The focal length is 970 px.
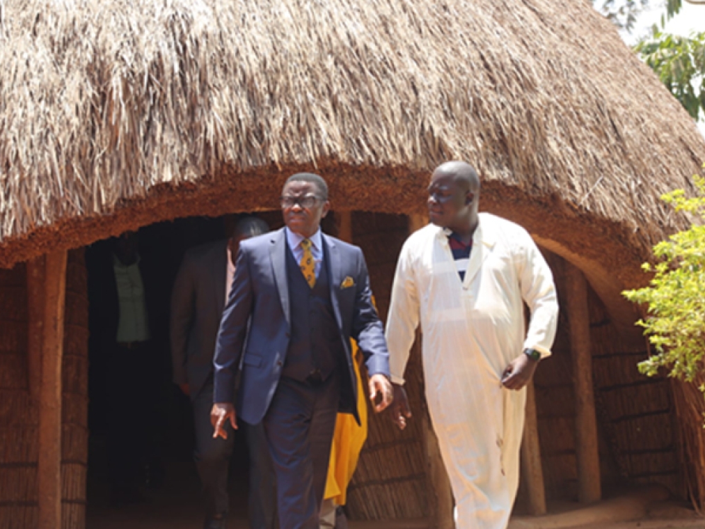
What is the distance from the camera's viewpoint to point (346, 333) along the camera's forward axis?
3810 millimetres

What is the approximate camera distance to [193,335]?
4989 mm

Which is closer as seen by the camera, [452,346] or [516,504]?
[452,346]

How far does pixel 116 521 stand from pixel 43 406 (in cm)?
141

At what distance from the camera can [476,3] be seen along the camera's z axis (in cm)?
612

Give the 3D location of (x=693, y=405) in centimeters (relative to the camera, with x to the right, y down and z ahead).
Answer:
(210, 87, 597)

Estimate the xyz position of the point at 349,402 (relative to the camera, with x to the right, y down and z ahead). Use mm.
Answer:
(-14, 548, 3844)

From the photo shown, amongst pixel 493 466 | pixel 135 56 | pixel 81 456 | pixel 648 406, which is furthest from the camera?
pixel 648 406

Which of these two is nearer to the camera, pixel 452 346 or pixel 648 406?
pixel 452 346

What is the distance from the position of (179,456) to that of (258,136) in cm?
462

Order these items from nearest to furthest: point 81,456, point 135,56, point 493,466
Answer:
point 493,466 → point 135,56 → point 81,456

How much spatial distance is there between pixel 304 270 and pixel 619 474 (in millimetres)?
4301

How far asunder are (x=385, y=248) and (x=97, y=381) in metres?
2.76

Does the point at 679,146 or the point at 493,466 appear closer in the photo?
the point at 493,466

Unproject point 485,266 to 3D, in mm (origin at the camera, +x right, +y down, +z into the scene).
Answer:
(512, 7, 3734)

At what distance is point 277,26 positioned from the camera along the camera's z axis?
16.8ft

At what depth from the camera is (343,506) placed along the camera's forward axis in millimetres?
6254

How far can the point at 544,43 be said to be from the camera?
614cm

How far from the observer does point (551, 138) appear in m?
5.56

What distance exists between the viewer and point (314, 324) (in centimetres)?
374

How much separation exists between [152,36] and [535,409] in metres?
3.41

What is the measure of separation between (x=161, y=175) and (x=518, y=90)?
218 centimetres

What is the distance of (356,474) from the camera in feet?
20.0
